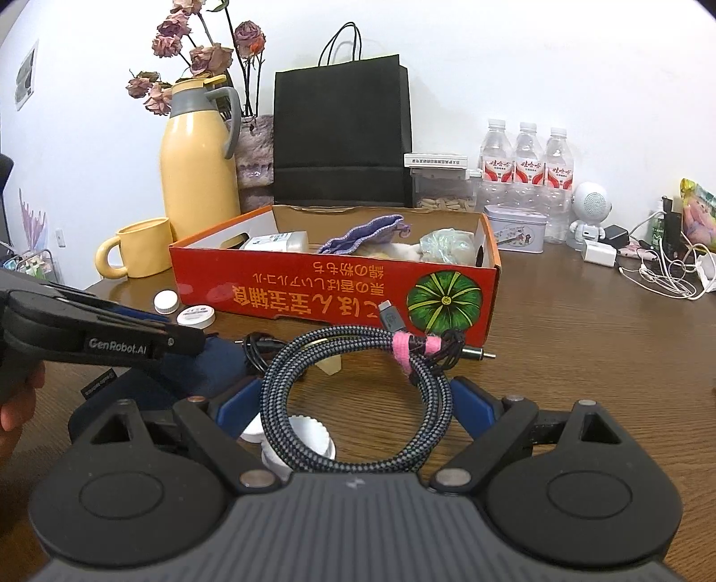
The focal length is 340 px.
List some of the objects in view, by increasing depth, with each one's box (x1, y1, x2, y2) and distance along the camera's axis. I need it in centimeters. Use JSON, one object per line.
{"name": "white bottle cap", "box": [261, 415, 336, 481], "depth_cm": 16.7}
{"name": "white bottle cap", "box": [241, 414, 265, 444], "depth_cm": 16.9}
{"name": "red cardboard box", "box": [170, 205, 501, 347], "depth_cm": 25.0}
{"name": "purple cloth", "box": [318, 214, 410, 255], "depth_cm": 28.6}
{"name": "white bottle cap", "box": [177, 305, 215, 329], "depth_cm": 30.0}
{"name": "white bottle cap", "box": [154, 290, 179, 315], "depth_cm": 32.6}
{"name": "yellow mug", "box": [95, 218, 173, 279], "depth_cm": 42.6}
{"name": "white power adapter", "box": [581, 240, 617, 267], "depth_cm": 43.5}
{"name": "yellow thermos jug", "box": [160, 75, 241, 240], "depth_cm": 46.2}
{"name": "plastic water bottle", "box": [508, 122, 545, 210], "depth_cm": 50.5}
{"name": "plastic water bottle", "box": [540, 128, 574, 244], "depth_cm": 51.1}
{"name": "plastic water bottle", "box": [477, 119, 512, 211], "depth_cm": 52.3}
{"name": "black paper bag", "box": [273, 53, 412, 206], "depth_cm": 53.0}

